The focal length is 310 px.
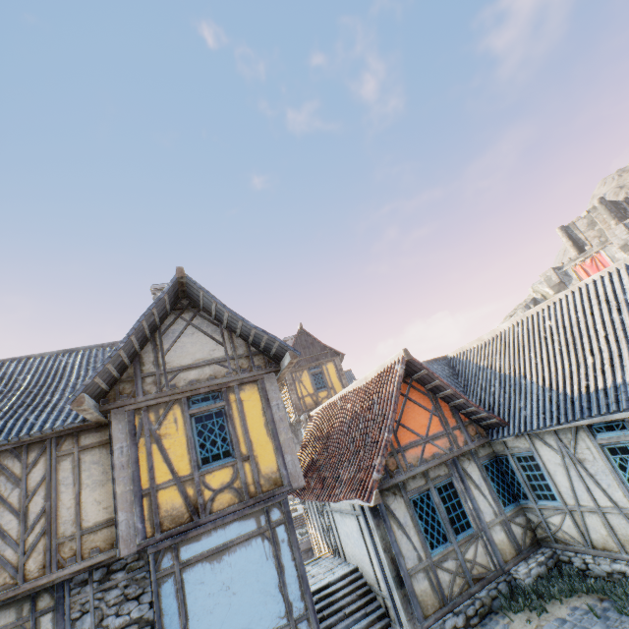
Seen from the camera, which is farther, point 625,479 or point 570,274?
point 570,274

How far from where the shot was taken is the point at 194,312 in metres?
9.09

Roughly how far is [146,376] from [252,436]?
3.06 meters

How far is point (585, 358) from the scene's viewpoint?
25.2 feet

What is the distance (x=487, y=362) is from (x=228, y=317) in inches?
348

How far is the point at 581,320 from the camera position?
822 centimetres

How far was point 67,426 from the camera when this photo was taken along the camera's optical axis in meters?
7.34

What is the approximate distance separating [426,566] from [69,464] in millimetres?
8889

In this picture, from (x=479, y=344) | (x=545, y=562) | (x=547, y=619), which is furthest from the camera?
(x=479, y=344)

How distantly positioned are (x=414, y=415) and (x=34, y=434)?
366 inches

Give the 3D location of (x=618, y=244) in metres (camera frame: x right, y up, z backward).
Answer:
(30.39, 7.02, -31.42)

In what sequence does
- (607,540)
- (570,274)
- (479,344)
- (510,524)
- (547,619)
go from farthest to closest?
(570,274) > (479,344) > (510,524) > (607,540) > (547,619)

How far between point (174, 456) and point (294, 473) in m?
2.93

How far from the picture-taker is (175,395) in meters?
7.94

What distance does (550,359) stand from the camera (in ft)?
28.2

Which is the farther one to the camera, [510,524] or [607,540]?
[510,524]

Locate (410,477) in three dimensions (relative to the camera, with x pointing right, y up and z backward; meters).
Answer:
(2.43, -4.12, -7.96)

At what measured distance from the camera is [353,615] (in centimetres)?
773

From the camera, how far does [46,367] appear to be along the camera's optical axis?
957 centimetres

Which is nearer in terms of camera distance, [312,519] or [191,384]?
[191,384]

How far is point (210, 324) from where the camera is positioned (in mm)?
9102

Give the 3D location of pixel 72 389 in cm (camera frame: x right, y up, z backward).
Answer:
(-674, -209, -875)

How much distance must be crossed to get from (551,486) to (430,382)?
391 cm
